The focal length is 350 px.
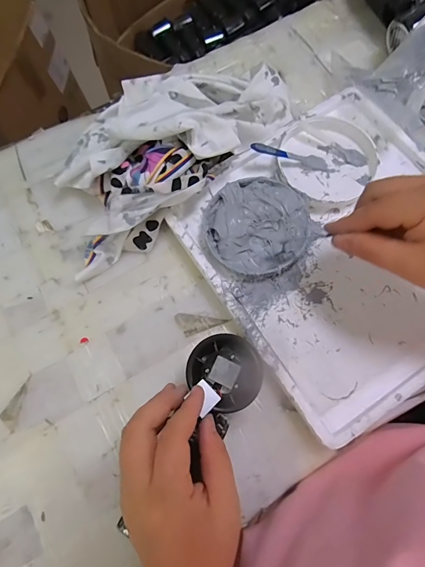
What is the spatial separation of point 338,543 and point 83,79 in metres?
1.644

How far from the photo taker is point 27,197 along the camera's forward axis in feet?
1.230

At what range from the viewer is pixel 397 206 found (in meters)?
0.233

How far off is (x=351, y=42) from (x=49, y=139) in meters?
0.375

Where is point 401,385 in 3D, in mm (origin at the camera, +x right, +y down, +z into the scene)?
(159, 86, 297)

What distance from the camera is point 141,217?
330mm

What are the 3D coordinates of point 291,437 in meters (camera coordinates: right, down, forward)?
(0.070, 0.136, 0.311)

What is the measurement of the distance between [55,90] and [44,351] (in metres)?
0.908

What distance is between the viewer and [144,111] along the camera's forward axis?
33.1cm

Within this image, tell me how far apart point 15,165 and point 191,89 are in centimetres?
20.6

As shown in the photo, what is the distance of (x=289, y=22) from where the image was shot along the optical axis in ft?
1.454

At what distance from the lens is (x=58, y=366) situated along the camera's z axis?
326 millimetres

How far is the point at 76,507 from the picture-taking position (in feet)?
0.963

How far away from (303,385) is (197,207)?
197mm

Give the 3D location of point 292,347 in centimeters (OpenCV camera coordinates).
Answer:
(7.1, 5.6, 31.3)

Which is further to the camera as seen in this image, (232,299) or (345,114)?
(345,114)

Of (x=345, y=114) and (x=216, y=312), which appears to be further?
(x=345, y=114)

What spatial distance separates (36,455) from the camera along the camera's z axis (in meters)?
0.303

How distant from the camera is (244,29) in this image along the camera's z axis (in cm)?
84.5

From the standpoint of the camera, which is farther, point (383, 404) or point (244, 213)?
point (244, 213)

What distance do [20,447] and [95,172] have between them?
25.3cm
